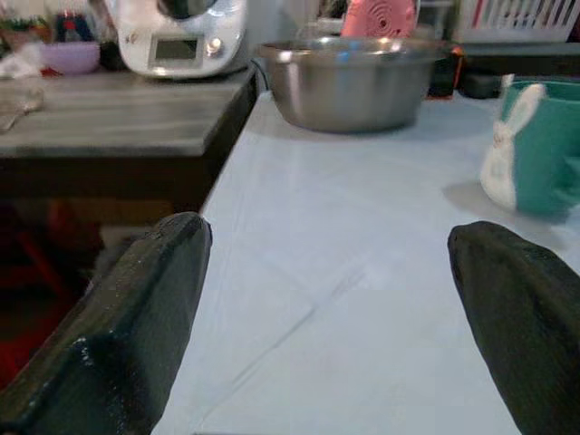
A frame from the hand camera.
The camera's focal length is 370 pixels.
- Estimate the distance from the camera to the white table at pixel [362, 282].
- 0.246 metres.
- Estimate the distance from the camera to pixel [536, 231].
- 0.298 metres.
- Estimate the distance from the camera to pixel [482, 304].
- 0.086 metres.
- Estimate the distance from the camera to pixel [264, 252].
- 0.276 metres.
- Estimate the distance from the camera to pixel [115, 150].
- 0.494 metres.
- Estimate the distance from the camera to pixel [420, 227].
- 0.304 metres.
